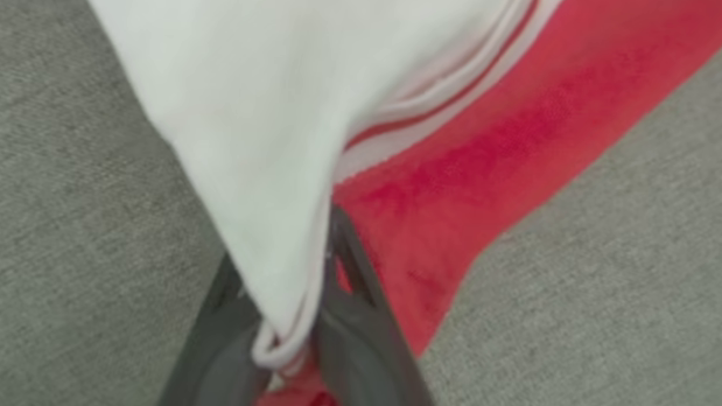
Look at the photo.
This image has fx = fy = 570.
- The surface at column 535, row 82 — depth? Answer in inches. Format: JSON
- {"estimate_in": 5}
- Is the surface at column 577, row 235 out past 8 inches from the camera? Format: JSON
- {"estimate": false}
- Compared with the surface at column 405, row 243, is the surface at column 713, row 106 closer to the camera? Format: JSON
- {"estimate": false}
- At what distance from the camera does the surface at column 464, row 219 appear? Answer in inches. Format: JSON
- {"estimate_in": 5}
